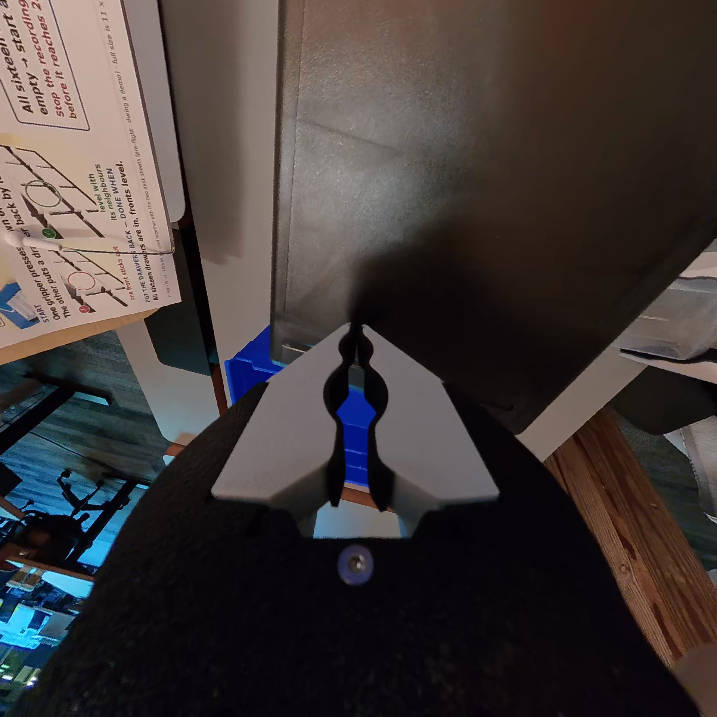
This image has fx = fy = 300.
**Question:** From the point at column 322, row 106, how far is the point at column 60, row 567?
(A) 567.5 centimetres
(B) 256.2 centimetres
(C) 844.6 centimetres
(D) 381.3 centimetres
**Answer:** D

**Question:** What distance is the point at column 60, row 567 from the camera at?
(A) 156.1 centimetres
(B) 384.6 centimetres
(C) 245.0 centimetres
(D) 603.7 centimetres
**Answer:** C

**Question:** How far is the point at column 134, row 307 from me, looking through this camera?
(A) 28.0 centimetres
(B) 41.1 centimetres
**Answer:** A

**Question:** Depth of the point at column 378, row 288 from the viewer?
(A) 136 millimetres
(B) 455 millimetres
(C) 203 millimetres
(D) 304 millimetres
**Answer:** A

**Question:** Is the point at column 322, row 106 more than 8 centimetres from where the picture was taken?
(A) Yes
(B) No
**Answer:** A

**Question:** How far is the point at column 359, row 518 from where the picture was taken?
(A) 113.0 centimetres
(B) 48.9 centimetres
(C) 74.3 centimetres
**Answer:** C

